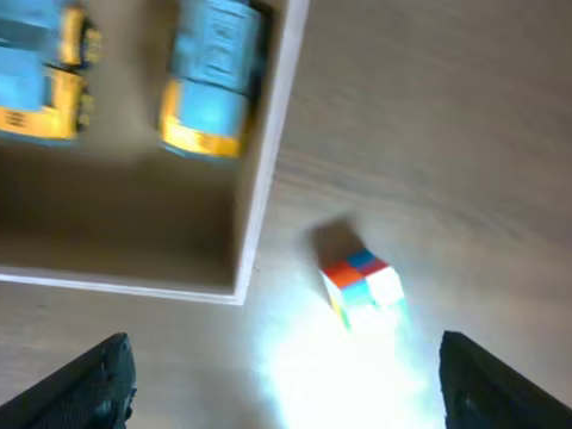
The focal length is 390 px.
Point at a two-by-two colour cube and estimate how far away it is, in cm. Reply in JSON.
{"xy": [364, 284], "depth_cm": 31.8}
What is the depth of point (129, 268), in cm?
24.7
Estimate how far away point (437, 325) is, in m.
0.404
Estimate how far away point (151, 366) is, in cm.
34.1
